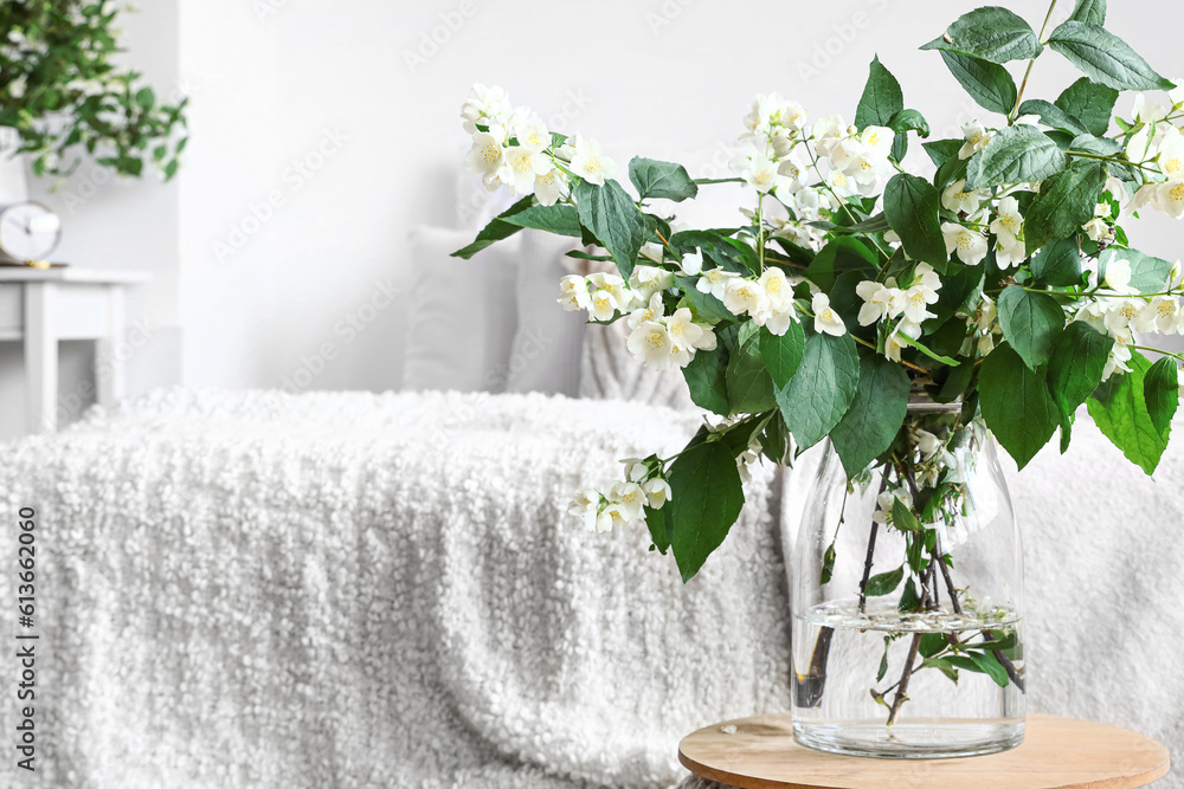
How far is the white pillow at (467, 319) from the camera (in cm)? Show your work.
Endpoints: (462, 231), (462, 391)
Real span ≈ 26.5 cm
Span in pixels = 391 − 231 = 160 px
Focal length ≈ 2650 px
Depth = focal length × real span / span in pixels = 2650 × 26.5 / 160 = 438.9 cm
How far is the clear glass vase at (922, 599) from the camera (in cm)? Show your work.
Endpoints: (917, 395), (915, 757)
Real span ≈ 24.8 cm
Span in pixels = √((917 − 915)² + (757 − 395)²) = 362 px
Depth = focal length × real span / span in pixels = 2650 × 24.8 / 362 = 181.5 cm
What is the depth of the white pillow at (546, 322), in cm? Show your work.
Endpoints: (556, 234), (543, 393)
Real span ≈ 23.4 cm
Span in pixels = √((556 − 543)² + (393 − 234)²) = 160 px
Depth = focal length × real span / span in pixels = 2650 × 23.4 / 160 = 387.6 cm
